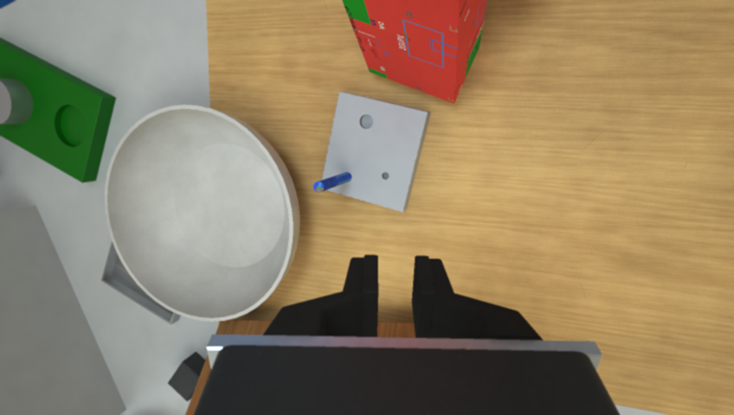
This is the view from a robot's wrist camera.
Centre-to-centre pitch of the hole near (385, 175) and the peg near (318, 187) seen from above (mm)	28
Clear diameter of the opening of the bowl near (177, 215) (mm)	152
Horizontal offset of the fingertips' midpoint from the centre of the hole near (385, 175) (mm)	46
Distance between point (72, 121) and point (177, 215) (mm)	125
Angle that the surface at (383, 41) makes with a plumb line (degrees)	19
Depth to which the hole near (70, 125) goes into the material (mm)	6
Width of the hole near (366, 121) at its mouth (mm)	10
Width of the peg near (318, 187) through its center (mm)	7
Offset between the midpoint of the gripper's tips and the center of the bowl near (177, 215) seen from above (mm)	174
